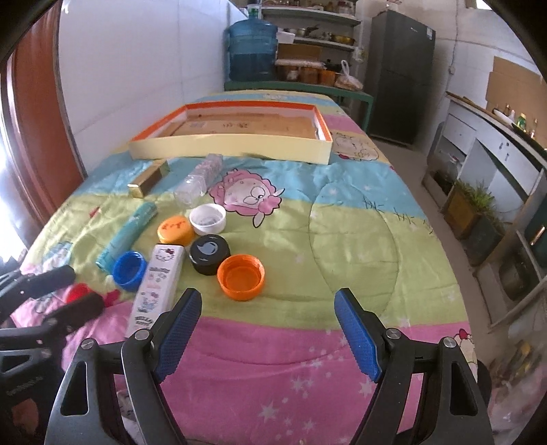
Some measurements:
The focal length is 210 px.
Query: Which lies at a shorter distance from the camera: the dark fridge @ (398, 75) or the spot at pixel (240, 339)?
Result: the spot at pixel (240, 339)
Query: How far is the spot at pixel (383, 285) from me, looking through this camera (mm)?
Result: 141 mm
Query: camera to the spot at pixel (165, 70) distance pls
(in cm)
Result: 40.4 cm
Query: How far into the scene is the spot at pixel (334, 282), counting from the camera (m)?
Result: 0.143 m
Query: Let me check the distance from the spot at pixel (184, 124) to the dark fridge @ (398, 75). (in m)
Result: 2.120 m
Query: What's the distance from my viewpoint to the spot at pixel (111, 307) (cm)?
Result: 11.9 cm
